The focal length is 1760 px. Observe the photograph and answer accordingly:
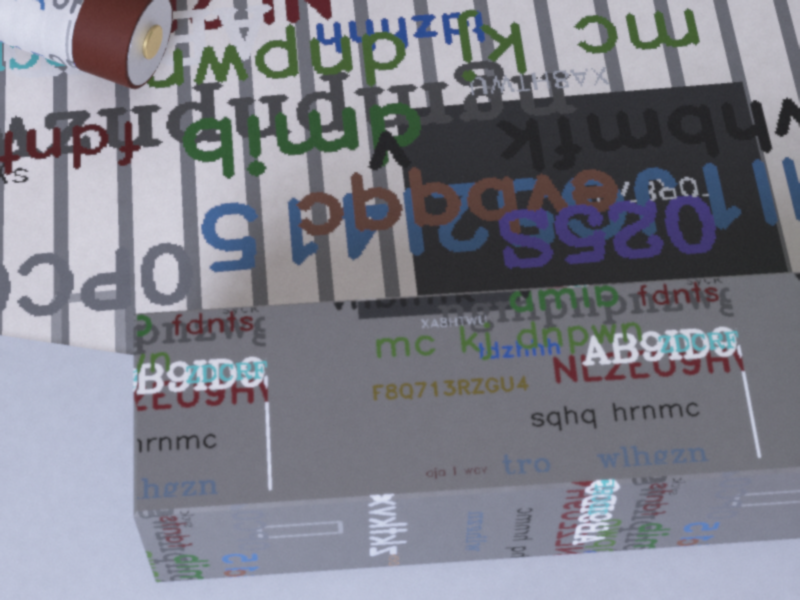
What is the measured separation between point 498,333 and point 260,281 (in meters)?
0.077

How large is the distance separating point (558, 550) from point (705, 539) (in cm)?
3.3

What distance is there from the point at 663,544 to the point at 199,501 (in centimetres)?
10.6

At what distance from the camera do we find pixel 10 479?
40.1 centimetres

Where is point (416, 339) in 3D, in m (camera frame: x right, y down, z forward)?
(0.004, 0.008, 0.374)

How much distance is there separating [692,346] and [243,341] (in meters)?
0.095

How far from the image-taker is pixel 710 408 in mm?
366

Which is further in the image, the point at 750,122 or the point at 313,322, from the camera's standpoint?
the point at 750,122

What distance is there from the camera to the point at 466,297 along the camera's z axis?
1.244ft

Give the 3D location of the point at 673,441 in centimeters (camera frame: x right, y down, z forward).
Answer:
(5.6, 2.9, 36.2)

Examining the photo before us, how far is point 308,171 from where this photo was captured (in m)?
0.443

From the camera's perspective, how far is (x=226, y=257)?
1.412ft

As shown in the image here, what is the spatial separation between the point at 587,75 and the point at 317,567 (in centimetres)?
15.2

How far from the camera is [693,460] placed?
36.0 cm

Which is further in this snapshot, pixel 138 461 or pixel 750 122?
pixel 750 122

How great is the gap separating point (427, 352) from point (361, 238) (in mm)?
68

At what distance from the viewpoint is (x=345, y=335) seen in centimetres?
37.5

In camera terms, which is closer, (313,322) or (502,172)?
(313,322)

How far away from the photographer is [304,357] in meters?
0.372

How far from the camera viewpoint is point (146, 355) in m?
0.372

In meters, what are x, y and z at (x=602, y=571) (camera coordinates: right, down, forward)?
(0.045, 0.060, 0.390)
